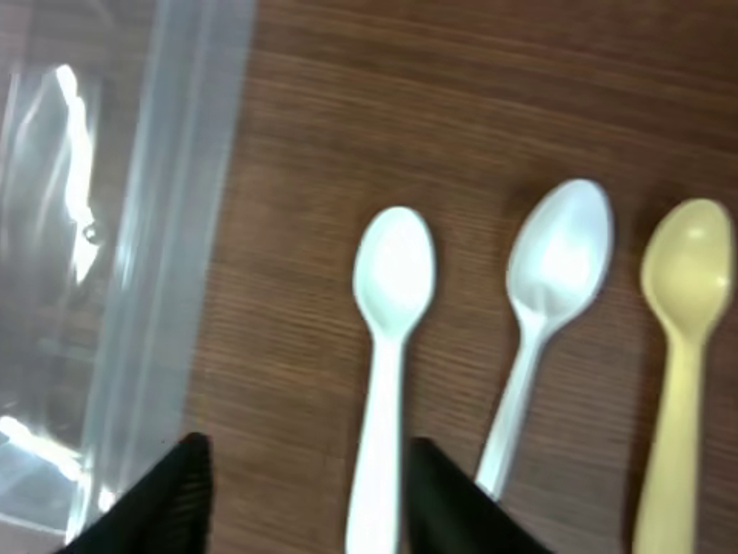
**Question:** Which side of the white spoon at pixel (563,246) would I tap, left or right as seen in the image, to move it closer to the yellow spoon at pixel (686,274)?
**Answer:** left

**Question:** Is less or more of the yellow spoon at pixel (686,274) found on the photo's left half than on its right half?
**Answer:** less

**Question:** If the arm jogs its gripper a bit to the right in the camera image, does that move it toward or away from the white spoon at pixel (563,246)?
**Answer:** toward

